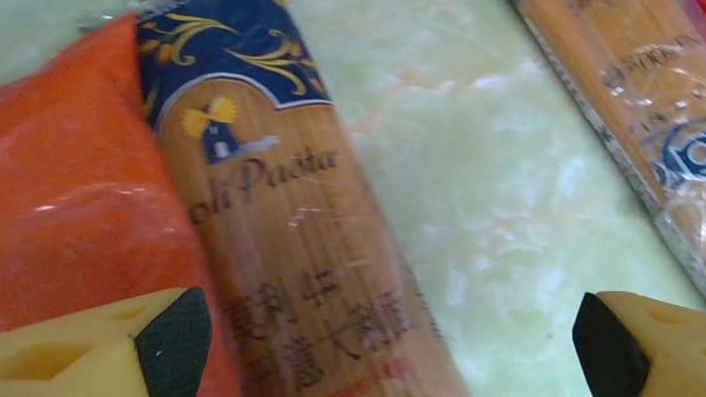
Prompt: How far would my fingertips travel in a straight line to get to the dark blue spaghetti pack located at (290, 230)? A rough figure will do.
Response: 3 inches.

